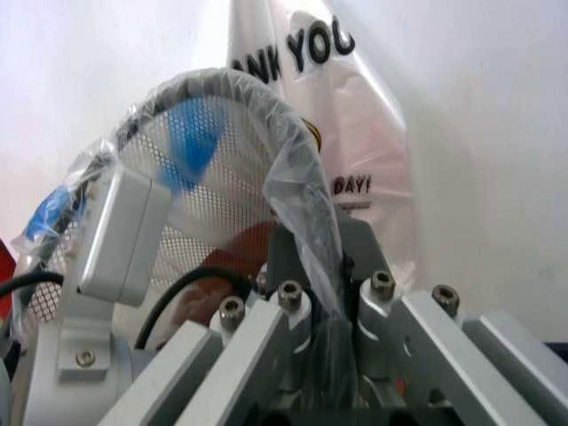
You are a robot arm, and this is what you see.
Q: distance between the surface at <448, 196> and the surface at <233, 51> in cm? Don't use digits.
Thirty-two centimetres
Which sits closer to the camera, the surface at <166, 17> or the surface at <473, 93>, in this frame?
The surface at <473, 93>
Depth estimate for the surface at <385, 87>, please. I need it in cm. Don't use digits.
Thirty-two centimetres
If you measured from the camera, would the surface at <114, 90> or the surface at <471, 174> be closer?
The surface at <471, 174>
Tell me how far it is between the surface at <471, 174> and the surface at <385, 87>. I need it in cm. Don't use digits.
Fifteen centimetres
